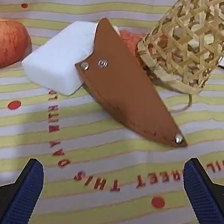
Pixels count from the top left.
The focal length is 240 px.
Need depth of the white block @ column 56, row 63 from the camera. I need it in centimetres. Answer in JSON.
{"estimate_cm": 23.6}

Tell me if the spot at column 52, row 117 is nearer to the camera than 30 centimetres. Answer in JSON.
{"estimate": true}

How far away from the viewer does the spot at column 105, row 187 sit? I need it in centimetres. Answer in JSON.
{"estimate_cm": 16.9}

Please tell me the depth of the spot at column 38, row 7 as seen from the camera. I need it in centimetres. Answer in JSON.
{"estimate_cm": 29.6}

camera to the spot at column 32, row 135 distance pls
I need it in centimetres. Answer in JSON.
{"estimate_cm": 20.6}

